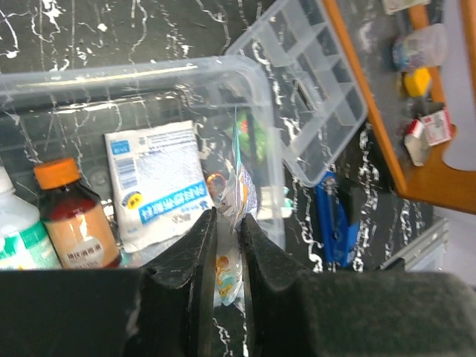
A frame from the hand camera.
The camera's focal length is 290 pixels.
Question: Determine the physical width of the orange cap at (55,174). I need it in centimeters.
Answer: 1.9 cm.

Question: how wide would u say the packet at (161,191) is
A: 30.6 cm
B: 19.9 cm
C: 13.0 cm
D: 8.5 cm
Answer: D

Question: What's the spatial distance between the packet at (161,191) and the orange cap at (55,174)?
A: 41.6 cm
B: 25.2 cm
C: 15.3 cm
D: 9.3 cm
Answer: D

